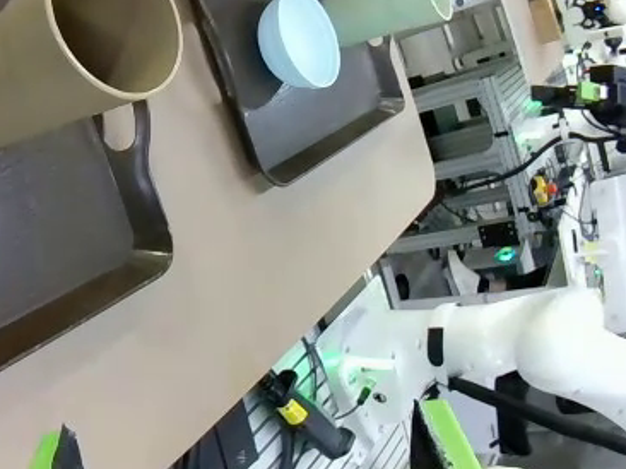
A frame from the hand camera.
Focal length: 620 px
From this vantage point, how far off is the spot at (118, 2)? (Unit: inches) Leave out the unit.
13.1
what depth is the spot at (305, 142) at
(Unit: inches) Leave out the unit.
31.2
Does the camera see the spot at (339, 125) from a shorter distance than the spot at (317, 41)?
no
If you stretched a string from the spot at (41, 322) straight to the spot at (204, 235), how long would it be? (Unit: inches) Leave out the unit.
8.9
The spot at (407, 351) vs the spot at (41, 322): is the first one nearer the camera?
no
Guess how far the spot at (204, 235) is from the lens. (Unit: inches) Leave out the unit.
24.1
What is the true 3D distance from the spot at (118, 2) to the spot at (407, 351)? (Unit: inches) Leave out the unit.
28.8
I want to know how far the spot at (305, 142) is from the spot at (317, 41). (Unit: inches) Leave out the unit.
5.5
